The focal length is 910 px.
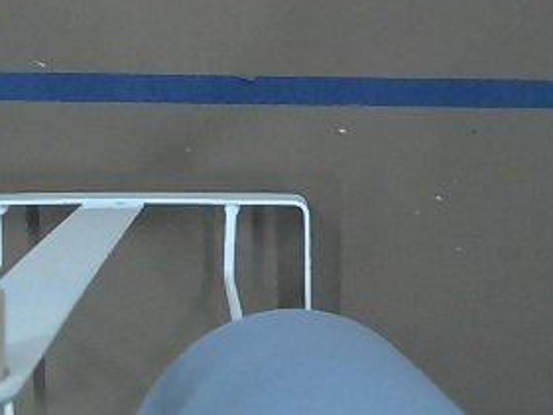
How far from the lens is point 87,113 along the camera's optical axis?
0.318m

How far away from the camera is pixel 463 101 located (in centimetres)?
31.7

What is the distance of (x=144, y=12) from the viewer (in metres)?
0.311

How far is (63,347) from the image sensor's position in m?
0.330

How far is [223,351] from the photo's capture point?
177 millimetres

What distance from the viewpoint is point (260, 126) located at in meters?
0.318

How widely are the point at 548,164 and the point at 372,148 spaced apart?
62 millimetres

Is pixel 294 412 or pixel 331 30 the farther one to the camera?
pixel 331 30

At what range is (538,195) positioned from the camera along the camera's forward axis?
0.323 metres

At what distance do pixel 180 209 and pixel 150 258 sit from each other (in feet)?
0.066

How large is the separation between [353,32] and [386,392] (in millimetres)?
178

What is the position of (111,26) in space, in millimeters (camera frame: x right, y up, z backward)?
(-57, 63, -312)

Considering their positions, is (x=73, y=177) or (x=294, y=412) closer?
(x=294, y=412)

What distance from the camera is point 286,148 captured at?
1.049 feet

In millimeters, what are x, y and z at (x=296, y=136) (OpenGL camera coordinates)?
(7, 25, -319)

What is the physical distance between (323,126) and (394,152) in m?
0.027

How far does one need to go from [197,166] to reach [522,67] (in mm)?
119

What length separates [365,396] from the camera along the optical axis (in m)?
0.158

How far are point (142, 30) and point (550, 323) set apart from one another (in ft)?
0.583

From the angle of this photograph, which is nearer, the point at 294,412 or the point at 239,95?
the point at 294,412

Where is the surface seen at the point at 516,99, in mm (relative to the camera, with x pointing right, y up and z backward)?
(84, 38, -317)
